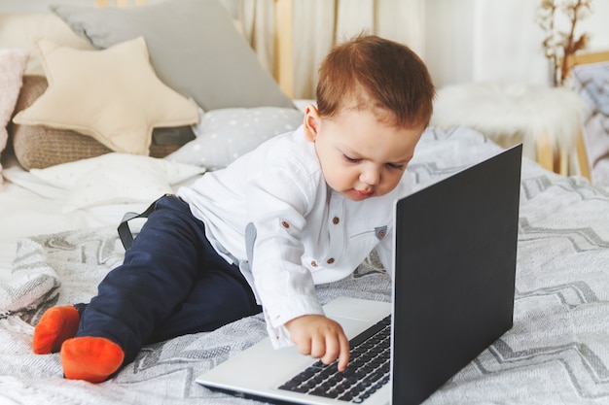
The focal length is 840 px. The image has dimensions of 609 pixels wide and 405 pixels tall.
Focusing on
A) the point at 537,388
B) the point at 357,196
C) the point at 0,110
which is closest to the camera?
the point at 537,388

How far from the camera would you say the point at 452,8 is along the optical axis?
335 cm

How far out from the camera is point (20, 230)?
67.1 inches

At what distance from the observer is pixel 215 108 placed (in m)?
2.32

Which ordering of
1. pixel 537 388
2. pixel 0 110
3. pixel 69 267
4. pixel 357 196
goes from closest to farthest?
pixel 537 388
pixel 357 196
pixel 69 267
pixel 0 110

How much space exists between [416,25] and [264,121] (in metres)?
1.23

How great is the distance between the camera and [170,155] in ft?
6.78

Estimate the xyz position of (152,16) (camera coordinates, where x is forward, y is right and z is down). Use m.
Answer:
(2.38, -0.43, -0.53)

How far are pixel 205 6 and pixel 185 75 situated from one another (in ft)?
1.01

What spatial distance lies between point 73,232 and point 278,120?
67cm

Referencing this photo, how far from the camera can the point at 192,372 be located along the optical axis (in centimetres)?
104

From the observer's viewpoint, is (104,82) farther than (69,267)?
Yes

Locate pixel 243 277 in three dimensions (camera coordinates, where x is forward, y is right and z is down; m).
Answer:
(1.31, -0.09, 0.12)

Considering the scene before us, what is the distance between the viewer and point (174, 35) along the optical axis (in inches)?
92.7

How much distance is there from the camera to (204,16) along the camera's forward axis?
2467mm

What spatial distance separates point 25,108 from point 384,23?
154cm

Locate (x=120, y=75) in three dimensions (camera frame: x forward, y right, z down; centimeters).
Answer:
(213, -47, -32)

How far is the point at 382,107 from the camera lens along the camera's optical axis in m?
1.04

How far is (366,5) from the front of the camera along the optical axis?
3057mm

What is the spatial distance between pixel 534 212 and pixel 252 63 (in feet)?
3.42

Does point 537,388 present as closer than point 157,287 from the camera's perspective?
Yes

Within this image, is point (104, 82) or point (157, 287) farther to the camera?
point (104, 82)

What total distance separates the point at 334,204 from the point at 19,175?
3.45 feet
